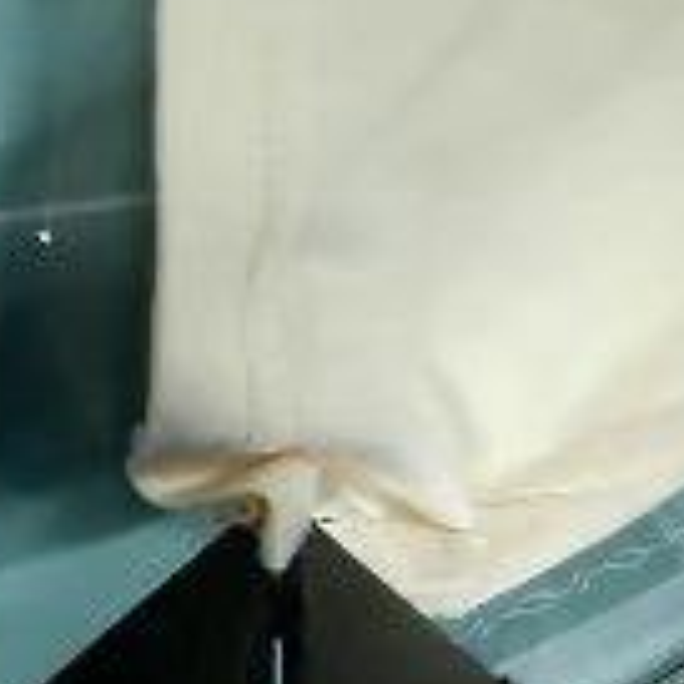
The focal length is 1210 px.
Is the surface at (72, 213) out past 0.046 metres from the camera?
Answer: Yes
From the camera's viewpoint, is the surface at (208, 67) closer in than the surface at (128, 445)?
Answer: Yes
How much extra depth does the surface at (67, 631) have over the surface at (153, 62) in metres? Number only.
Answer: 0.041
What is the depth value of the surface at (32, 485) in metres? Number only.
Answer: 0.130
